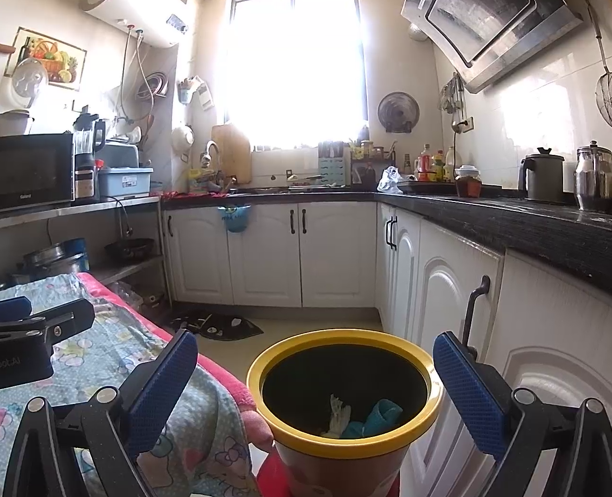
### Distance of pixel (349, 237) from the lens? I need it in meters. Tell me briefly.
Roughly 1.53 m.

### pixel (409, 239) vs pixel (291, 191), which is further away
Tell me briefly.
Pixel (291, 191) is the farther one.

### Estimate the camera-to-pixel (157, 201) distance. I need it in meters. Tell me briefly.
1.56 m from the camera.

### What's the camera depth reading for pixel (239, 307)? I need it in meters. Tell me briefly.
Maybe 1.71 m.

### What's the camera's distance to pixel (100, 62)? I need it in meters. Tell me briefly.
It's roughly 1.20 m from the lens.

